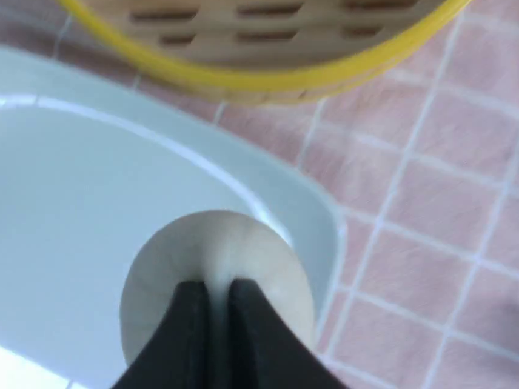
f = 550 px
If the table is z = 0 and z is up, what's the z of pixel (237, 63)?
About 0.9 inches
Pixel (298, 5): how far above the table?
About 0.9 inches
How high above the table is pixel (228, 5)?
About 0.9 inches
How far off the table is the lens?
About 11.7 inches
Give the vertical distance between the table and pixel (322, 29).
About 0.9 inches
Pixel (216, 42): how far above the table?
About 0.8 inches
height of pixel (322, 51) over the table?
About 1.0 inches
